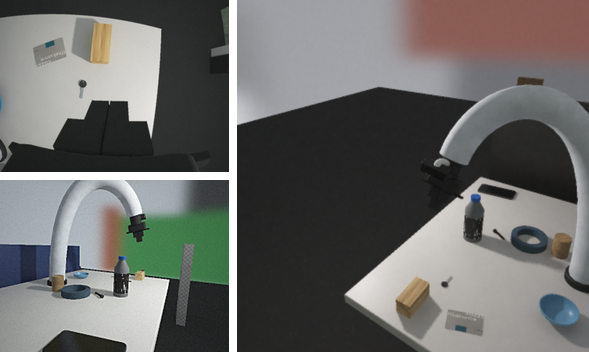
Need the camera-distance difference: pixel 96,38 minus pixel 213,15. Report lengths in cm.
approx. -102.6 cm
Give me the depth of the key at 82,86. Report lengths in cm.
approx. 31.6 cm
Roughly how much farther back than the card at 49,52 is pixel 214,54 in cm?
approx. 93.1 cm
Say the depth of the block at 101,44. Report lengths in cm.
approx. 28.1 cm
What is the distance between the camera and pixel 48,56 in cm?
approx. 30.4 cm
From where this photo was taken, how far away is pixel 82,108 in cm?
approx. 32.1 cm
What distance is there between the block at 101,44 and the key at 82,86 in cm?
approx. 11.1 cm
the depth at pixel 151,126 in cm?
approx. 34.7 cm
